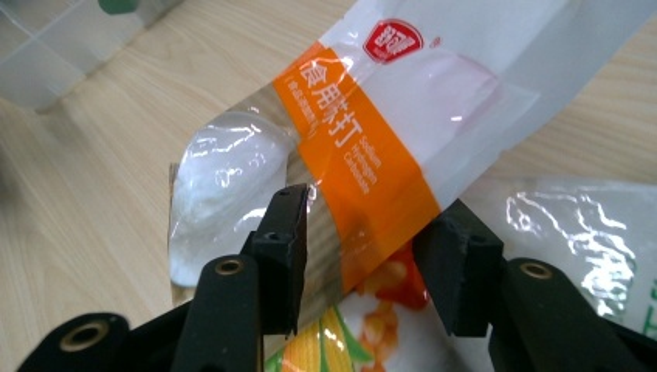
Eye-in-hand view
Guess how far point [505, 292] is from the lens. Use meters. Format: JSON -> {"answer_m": 0.065}
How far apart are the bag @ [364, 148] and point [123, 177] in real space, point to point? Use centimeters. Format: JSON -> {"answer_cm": 20.0}
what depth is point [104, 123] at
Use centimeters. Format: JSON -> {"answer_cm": 28.1}
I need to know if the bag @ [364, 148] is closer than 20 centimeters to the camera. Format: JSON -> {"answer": true}
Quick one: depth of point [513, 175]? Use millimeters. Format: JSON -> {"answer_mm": 162}
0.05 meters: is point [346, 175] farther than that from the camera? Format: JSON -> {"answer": true}
